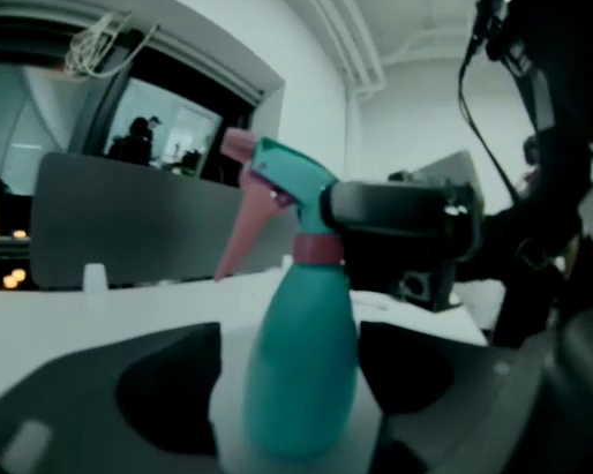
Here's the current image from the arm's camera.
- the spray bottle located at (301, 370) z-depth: 7 centimetres
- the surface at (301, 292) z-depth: 9 centimetres
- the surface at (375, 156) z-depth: 165 centimetres
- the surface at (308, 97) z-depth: 99 centimetres
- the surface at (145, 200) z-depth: 27 centimetres
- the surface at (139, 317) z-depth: 19 centimetres
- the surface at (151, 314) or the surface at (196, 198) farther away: the surface at (196, 198)
